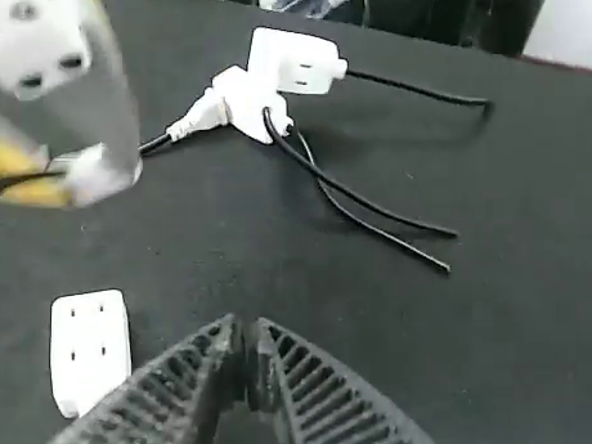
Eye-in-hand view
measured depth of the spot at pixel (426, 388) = 24.6 cm
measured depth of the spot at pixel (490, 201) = 31.8 cm
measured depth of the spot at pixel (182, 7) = 43.5 cm
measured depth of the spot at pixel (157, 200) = 31.0 cm
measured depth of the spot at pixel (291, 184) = 32.1 cm
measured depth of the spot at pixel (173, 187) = 31.6 cm
